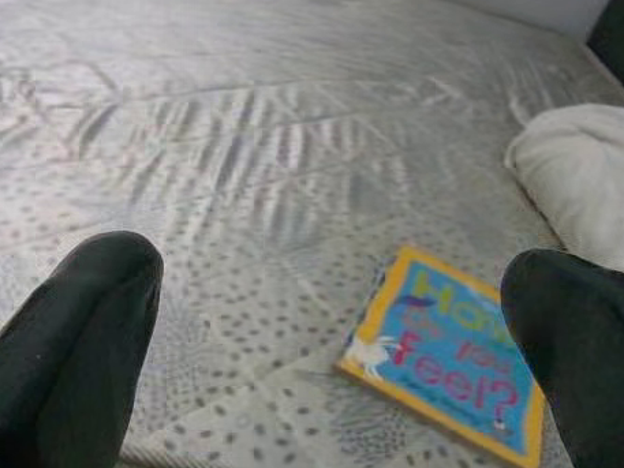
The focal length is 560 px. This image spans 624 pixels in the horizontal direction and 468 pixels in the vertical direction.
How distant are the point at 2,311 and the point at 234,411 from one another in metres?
0.188

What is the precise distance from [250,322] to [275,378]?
0.185 ft

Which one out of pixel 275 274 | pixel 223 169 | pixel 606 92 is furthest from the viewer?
pixel 606 92

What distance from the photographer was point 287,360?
0.445 meters

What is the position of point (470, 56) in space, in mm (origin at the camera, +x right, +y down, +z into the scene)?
(333, -373, 1169)

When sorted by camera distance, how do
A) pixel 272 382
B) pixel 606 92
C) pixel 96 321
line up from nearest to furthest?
pixel 96 321
pixel 272 382
pixel 606 92

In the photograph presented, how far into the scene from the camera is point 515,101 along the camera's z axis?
1039 mm

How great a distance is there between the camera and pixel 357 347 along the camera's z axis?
18.38 inches

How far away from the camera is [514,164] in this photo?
0.789 m

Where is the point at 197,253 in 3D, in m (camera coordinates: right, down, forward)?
(-0.105, 0.017, 0.508)

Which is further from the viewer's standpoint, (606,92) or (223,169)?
(606,92)

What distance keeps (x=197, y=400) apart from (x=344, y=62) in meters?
0.705

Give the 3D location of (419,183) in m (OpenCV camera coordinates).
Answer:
(0.138, -0.065, 0.714)

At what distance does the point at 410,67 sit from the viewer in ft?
3.355

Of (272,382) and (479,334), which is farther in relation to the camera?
(479,334)

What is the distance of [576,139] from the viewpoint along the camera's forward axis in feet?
2.294

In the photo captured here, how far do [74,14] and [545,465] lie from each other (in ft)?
2.725

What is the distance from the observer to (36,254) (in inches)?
18.06

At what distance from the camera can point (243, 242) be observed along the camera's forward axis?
0.537 m

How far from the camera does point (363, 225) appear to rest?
2.010 ft

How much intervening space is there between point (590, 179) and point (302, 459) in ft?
1.521

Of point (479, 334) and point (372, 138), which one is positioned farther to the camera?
point (372, 138)

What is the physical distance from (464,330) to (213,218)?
263 mm
